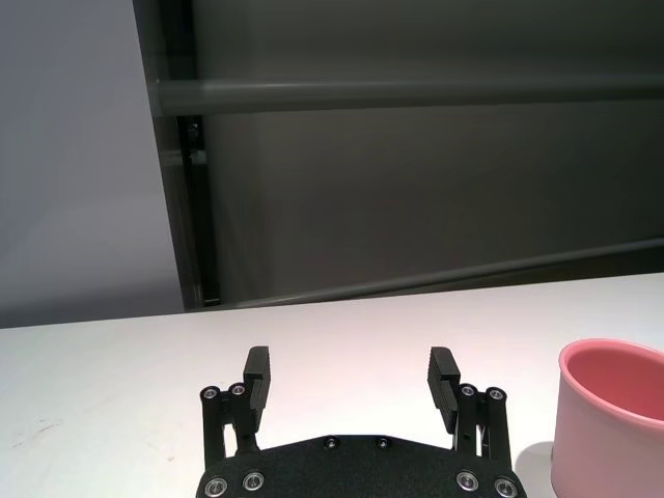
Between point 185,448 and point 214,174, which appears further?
point 214,174

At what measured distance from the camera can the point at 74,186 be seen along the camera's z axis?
424mm

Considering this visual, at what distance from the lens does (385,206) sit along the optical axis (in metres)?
0.928

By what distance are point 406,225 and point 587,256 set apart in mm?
415

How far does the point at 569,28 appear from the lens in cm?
91.8

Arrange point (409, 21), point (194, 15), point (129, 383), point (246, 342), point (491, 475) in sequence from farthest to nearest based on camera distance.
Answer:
point (409, 21)
point (194, 15)
point (246, 342)
point (129, 383)
point (491, 475)

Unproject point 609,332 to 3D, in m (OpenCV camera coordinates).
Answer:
(0.270, 0.081, 0.387)

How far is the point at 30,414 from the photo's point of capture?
30.4 centimetres

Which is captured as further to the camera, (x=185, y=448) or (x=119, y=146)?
(x=119, y=146)

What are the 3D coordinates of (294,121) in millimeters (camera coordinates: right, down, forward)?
(-69, -253, 812)

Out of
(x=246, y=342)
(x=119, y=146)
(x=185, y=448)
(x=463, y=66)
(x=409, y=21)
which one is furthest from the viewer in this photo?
(x=463, y=66)

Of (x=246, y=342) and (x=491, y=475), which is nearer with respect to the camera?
(x=491, y=475)

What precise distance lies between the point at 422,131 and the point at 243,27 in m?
0.421

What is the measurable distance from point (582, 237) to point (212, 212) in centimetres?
100.1

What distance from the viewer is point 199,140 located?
2.695 feet

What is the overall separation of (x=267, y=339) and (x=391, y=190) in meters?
0.604

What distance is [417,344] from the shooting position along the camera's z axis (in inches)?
14.84

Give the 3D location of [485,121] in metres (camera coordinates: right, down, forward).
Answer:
(0.359, -0.290, 0.928)

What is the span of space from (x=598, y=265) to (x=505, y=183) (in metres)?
0.436

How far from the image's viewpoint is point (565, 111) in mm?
981

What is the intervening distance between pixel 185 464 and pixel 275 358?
0.121 meters

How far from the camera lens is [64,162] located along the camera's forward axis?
414 mm

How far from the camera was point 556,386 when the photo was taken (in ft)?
1.041
